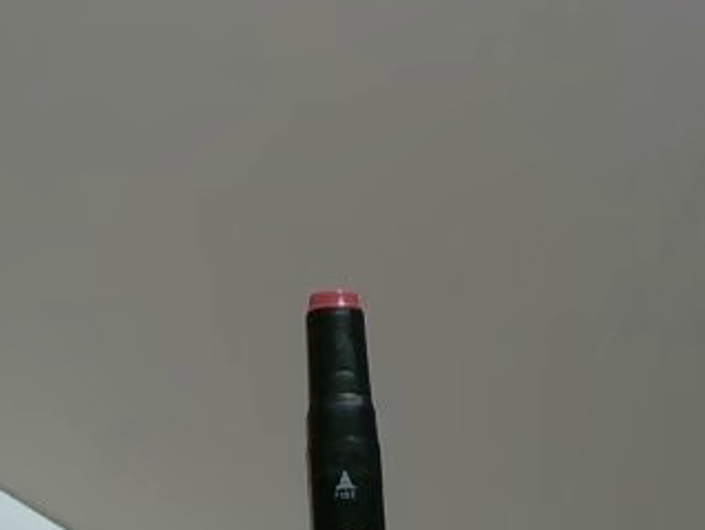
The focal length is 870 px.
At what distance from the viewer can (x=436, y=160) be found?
457mm

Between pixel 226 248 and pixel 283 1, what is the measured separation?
0.14 meters

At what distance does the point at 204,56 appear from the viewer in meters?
0.49

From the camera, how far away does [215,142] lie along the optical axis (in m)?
0.50

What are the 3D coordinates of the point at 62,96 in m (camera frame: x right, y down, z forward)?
(-0.172, -0.100, 0.520)

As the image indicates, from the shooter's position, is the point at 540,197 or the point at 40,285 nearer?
the point at 540,197

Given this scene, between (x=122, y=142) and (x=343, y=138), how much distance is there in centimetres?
13.8

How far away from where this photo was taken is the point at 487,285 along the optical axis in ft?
1.47

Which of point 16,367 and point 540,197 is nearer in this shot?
point 540,197

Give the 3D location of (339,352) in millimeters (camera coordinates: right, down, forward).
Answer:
(-3, 18, 172)

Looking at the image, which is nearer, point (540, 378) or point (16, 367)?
point (540, 378)

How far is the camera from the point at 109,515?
0.55 meters

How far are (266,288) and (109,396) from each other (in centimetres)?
13.4

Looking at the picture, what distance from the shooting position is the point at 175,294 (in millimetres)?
520

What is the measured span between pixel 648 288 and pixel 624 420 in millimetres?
66

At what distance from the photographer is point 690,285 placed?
0.41 metres

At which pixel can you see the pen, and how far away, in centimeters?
(341, 431), 16.5 centimeters

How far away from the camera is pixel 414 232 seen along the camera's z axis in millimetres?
462
